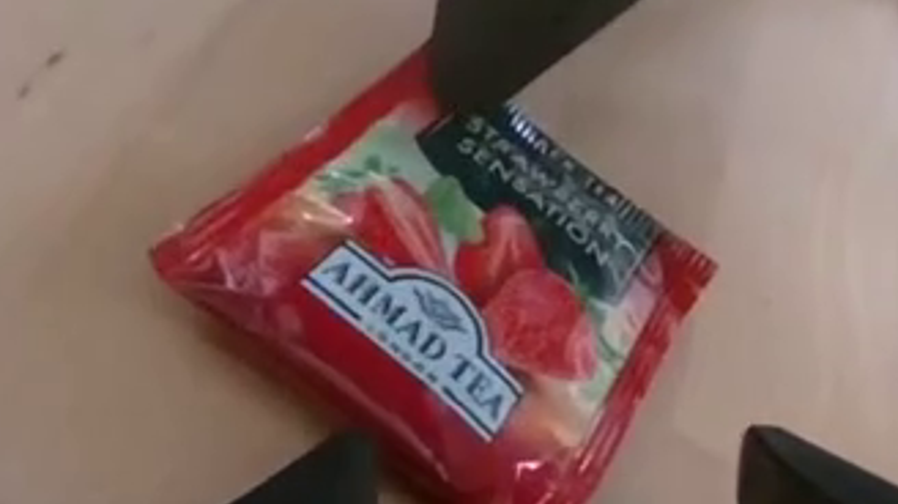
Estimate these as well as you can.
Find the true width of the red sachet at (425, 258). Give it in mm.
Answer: 63
